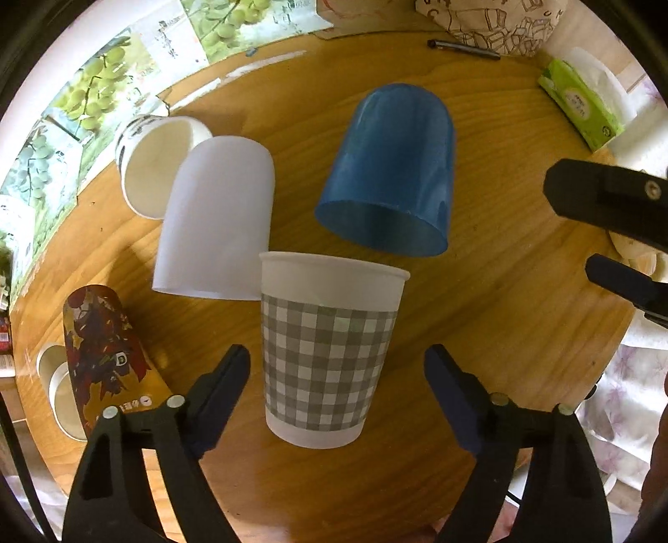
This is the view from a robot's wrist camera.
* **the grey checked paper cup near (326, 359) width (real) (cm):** 5
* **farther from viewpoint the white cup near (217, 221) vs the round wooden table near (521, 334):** round wooden table
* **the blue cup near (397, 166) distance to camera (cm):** 10
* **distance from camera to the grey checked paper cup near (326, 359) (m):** 0.09
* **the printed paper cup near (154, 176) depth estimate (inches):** 5
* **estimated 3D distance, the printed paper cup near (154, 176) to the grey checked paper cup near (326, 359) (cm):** 15
